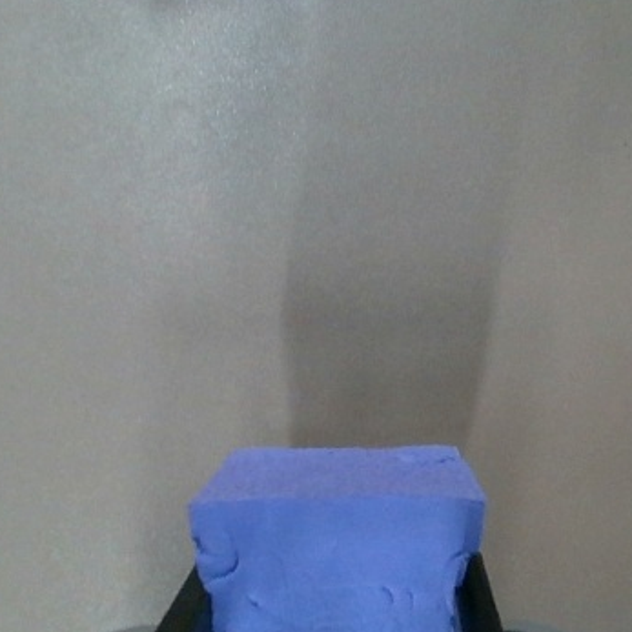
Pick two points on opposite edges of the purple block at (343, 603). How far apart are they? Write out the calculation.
Actual size ≈ 4.7 cm
Edge pixels: (214, 603), (454, 603)
Size in pixels = 454 - 214 = 240 px
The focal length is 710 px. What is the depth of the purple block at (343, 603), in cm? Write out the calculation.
Distance from the camera = focal length * actual size / size in pixels = 710 * 4.7 / 240 = 13.9 cm
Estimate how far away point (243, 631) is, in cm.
13.4
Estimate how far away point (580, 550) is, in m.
0.27
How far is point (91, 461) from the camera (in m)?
0.24
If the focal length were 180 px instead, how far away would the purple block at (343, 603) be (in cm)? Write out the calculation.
Distance from the camera = focal length * actual size / size in pixels = 180 * 4.7 / 240 = 3.5 cm
